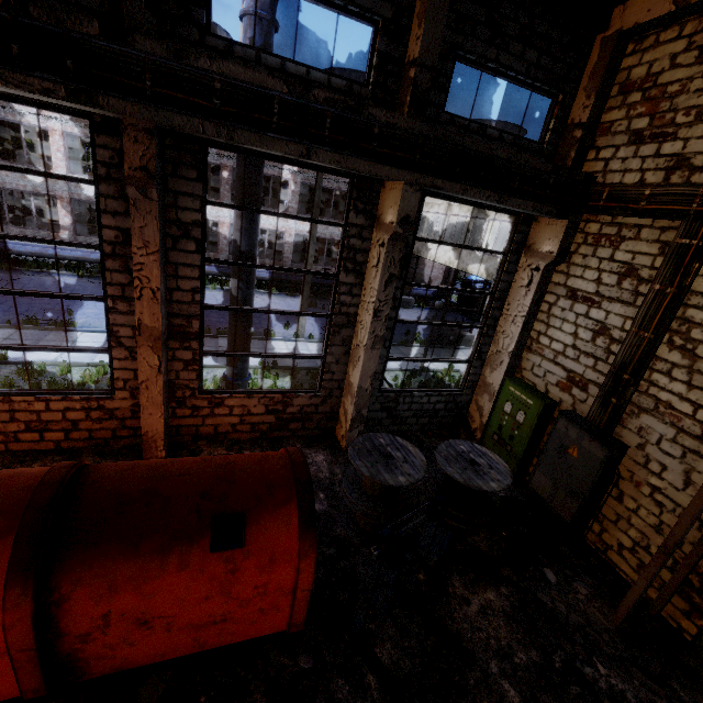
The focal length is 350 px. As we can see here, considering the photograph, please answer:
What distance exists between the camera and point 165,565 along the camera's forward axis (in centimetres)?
409

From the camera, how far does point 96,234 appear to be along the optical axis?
89.2 ft

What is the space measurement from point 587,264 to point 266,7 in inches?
329

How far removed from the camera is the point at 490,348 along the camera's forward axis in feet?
33.6

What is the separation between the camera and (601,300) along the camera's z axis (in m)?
7.73

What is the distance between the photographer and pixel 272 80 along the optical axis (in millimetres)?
5336

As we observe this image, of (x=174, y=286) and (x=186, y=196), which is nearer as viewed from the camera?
(x=186, y=196)

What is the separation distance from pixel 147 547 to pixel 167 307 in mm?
4556

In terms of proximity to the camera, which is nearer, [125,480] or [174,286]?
[125,480]

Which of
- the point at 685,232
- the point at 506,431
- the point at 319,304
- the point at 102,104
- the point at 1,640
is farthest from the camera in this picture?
the point at 319,304

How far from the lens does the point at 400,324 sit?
23109mm

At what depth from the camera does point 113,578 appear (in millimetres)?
3898

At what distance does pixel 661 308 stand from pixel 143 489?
9080 millimetres

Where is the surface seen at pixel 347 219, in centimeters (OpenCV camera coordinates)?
(-8, -283, 752)

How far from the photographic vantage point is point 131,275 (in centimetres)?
664

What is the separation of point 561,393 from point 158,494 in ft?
28.3

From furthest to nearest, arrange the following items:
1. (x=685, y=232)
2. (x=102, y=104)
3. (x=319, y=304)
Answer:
(x=319, y=304) > (x=685, y=232) > (x=102, y=104)

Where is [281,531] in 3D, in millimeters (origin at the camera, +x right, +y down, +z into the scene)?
(-914, 2353, 4605)

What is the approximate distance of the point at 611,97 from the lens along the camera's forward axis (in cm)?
768

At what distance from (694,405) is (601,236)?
3879 millimetres

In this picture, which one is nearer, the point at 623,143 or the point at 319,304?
the point at 623,143

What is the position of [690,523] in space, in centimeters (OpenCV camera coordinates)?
(491, 249, 510)

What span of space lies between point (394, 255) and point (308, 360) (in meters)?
8.71
